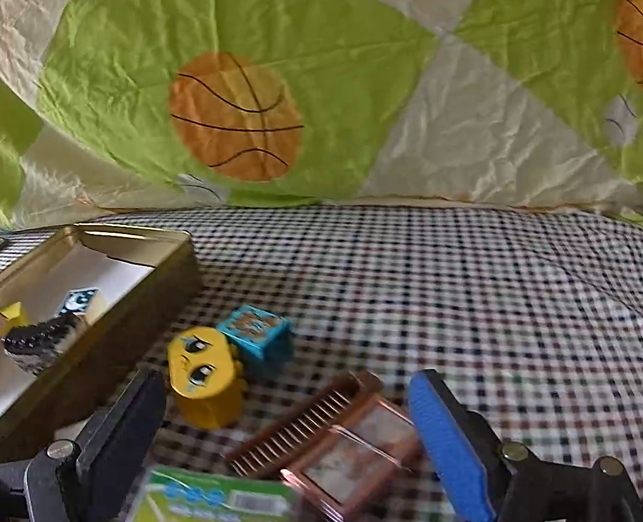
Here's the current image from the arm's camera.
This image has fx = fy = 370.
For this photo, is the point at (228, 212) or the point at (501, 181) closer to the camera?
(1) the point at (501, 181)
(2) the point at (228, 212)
1

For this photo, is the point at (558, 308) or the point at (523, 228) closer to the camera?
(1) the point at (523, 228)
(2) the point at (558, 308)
2

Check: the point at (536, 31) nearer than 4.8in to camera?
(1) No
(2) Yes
1

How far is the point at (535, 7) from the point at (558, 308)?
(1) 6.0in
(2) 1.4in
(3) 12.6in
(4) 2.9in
3

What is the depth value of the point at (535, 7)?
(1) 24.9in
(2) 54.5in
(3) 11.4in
3

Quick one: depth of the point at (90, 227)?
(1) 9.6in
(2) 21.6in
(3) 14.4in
3

